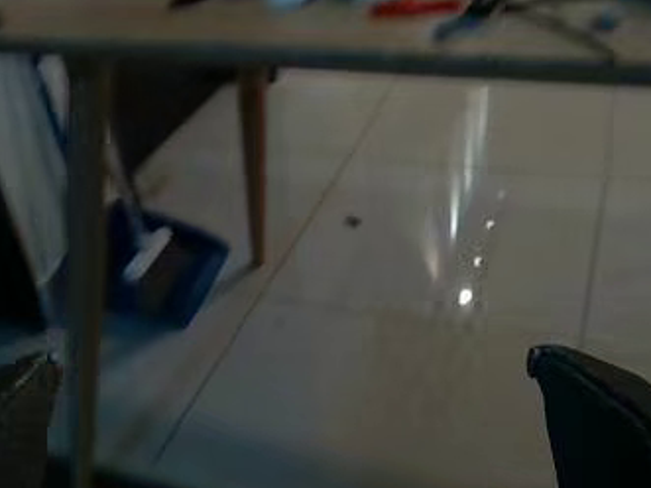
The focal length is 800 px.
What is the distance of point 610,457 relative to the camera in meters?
0.092

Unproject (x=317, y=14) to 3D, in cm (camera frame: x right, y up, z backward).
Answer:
(-0.7, 17.8, -62.2)

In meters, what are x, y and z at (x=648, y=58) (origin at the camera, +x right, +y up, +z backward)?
(0.186, 0.108, -0.485)

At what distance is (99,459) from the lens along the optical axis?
3.673 feet

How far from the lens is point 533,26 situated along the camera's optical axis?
54.3 cm

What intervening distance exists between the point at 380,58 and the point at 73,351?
62.0 centimetres

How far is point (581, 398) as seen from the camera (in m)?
0.099

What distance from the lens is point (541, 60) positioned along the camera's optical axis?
50.9 cm

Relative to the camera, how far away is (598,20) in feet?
1.759

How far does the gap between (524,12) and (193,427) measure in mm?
806

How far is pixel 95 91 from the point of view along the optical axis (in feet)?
2.670

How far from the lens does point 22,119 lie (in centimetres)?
133.7

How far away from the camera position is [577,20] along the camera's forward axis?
54.1 centimetres

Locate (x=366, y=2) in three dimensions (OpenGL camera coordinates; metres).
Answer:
(0.031, 0.188, -0.628)
